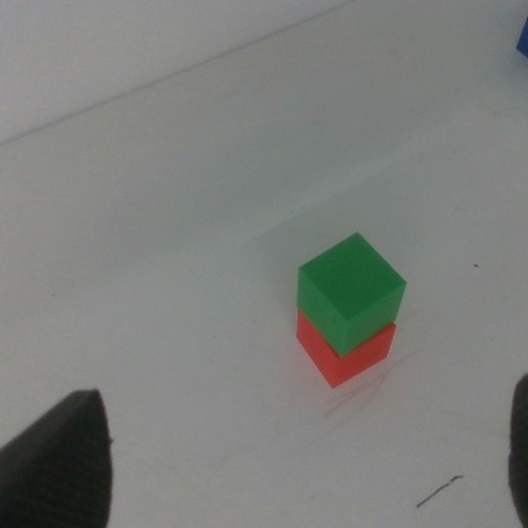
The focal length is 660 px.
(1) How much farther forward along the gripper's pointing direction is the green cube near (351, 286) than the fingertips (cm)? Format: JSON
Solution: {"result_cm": 28}
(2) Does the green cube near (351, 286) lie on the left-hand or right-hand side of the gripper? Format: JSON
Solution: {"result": "right"}
